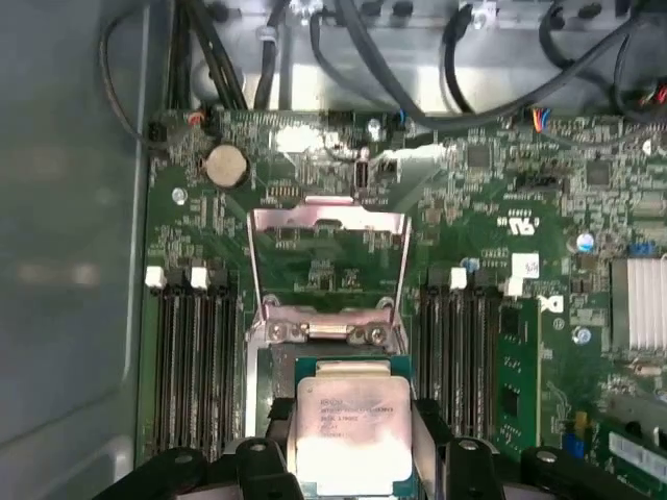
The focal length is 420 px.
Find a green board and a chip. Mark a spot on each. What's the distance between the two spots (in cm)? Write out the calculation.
Green board: pixel (498, 200), depth: about 20.0 cm
Chip: pixel (598, 169), depth: about 19.9 cm
Offset across the image: about 5.1 cm
Depth offset = 20.0 - 19.9 = 0.1 cm
Total distance = sqrt(offset across the image^2 + depth offset^2) = sqrt(5.1^2 + 0.1^2) = 5.1 cm
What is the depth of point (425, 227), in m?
0.200
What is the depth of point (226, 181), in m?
0.197
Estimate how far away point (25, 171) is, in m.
0.126
